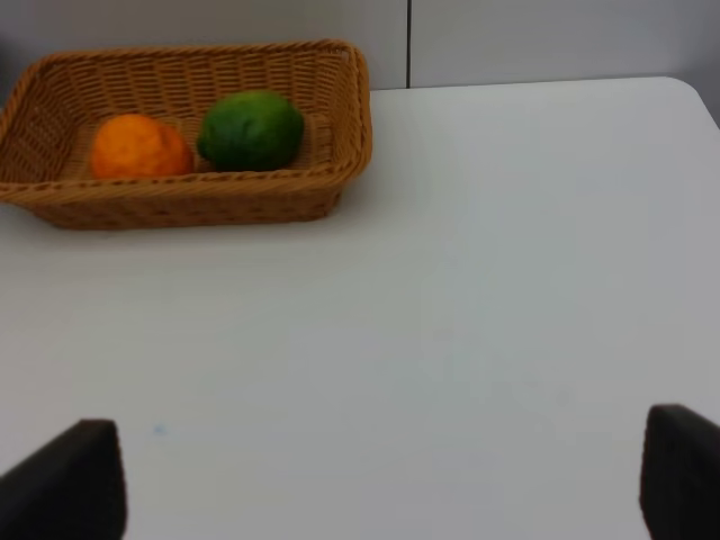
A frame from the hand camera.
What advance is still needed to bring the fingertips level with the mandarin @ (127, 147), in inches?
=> I'd say 16.0 in.
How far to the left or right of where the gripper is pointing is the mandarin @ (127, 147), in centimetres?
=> Best guess: 16.2 cm left.
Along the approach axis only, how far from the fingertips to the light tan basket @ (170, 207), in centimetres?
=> Around 40.5 cm to go.
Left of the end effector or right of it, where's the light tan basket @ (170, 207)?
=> Should be left.
